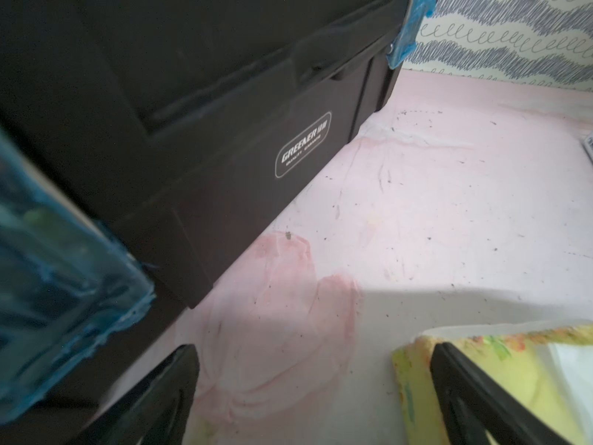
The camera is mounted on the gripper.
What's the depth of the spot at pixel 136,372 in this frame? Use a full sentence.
The distance between the lens and the spot at pixel 136,372 is 0.139 meters.
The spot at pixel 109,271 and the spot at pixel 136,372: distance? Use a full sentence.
The segment joining the spot at pixel 109,271 and the spot at pixel 136,372 has a length of 0.095 meters.
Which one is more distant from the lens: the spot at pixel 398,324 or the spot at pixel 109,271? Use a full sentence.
Out of the spot at pixel 398,324 and the spot at pixel 109,271, the one further from the camera is the spot at pixel 398,324.
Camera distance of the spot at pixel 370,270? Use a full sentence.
The spot at pixel 370,270 lies at roughly 0.172 meters from the camera.
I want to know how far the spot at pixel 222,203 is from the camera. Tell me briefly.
The depth of the spot at pixel 222,203 is 0.116 meters.
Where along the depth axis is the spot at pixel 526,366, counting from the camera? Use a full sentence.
The photo places the spot at pixel 526,366 at a depth of 0.092 meters.
